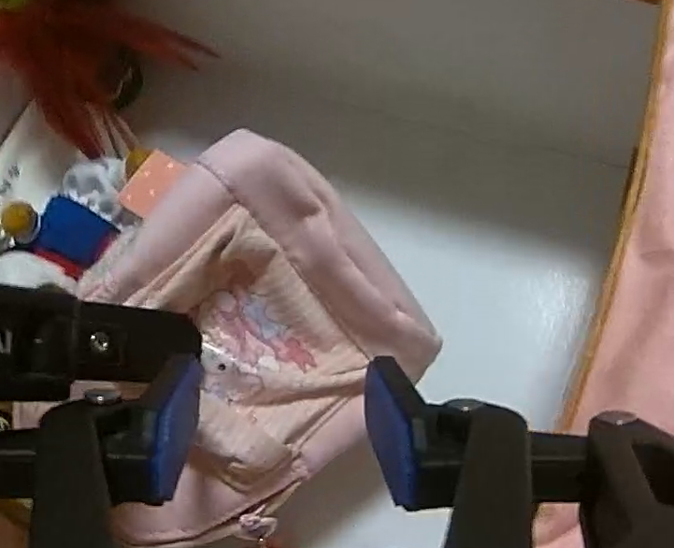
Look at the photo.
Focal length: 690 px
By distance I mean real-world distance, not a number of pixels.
The spot at pixel (220,530) lies at a distance from the spot at pixel (618,21) of about 20cm.
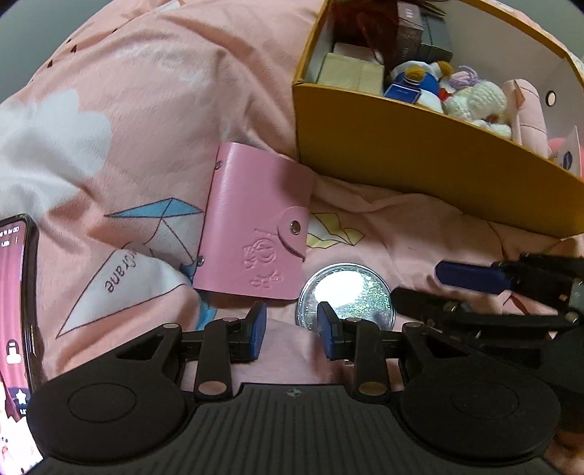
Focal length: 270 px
The spot at pixel (475,92) lies at a distance from the spot at pixel (487,69) of about 16cm.
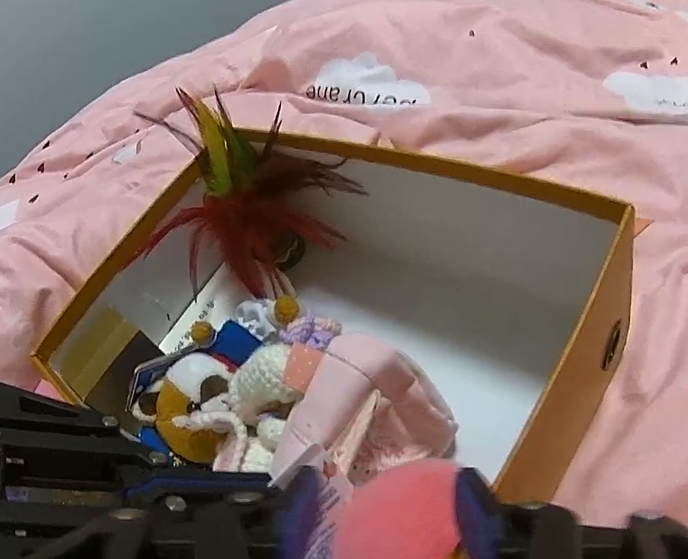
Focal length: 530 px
The spot at pixel (321,186) lies at a distance from the spot at pixel (32,483) of about 26cm.
